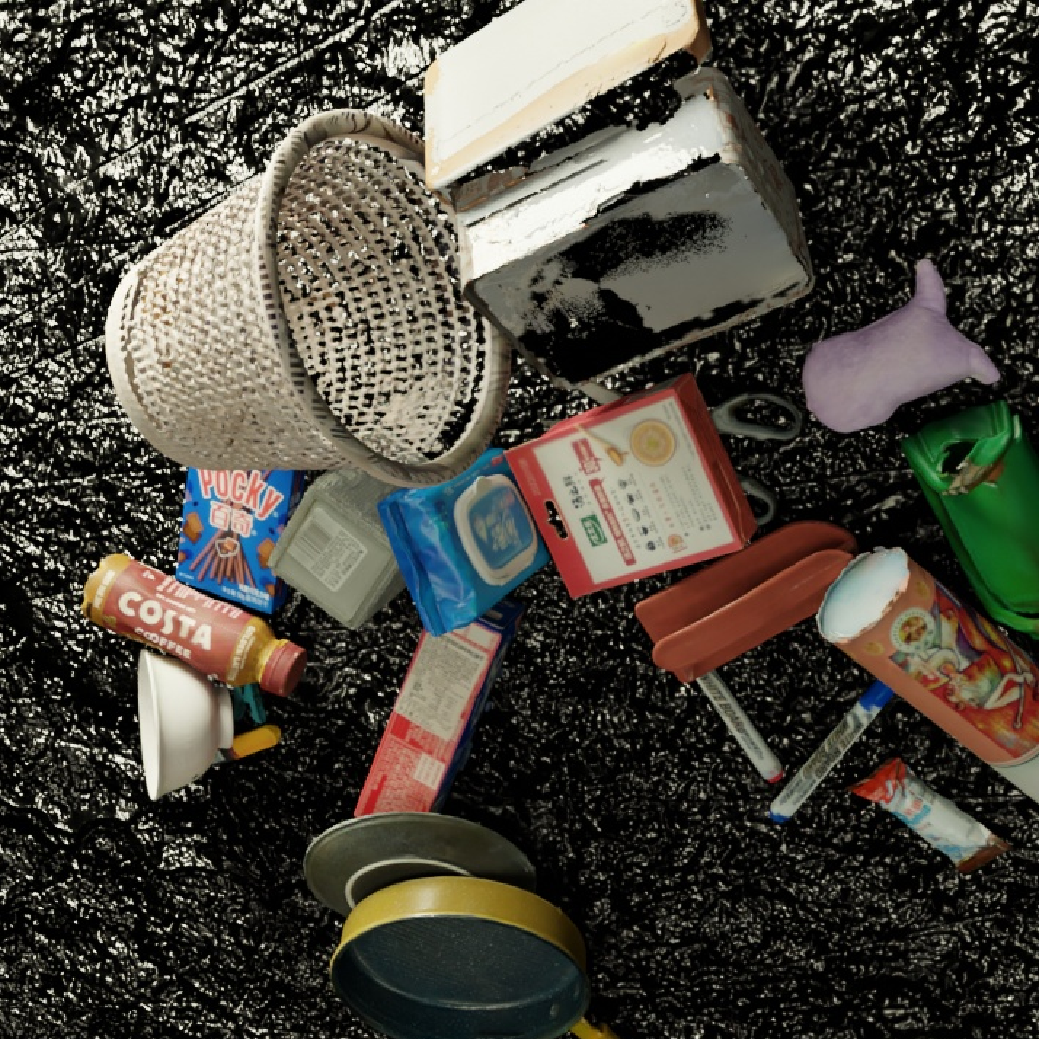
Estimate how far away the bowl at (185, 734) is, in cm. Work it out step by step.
Opposite edges: (145, 650), (156, 801)
Actual size parallel to the image plane ≈ 11.9 cm
Size in pixels = √((156 - 145)² + (801 - 650)²) = 151 px
Focal length ≈ 1340 px
Depth = focal length · actual size / size in pixels = 1340 · 11.9 / 151 = 105.6 cm
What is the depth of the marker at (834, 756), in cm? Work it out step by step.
Opposite edges: (886, 686), (771, 821)
Actual size parallel to the image plane ≈ 12.0 cm
Size in pixels = √((886 - 771)² + (821 - 686)²) = 177 px
Depth = focal length · actual size / size in pixels = 1340 · 12.0 / 177 = 90.8 cm
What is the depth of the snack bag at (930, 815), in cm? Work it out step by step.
Opposite edges: (873, 773), (987, 863)
Actual size parallel to the image plane ≈ 9.8 cm
Size in pixels = √((987 - 873)² + (863 - 773)²) = 145 px
Depth = focal length · actual size / size in pixels = 1340 · 9.8 / 145 = 90.6 cm
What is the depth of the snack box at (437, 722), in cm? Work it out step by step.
Opposite edges: (501, 603), (419, 813)
Actual size parallel to the image plane ≈ 16.6 cm
Size in pixels = √((501 - 419)² + (813 - 603)²) = 225 px
Depth = focal length · actual size / size in pixels = 1340 · 16.6 / 225 = 98.9 cm
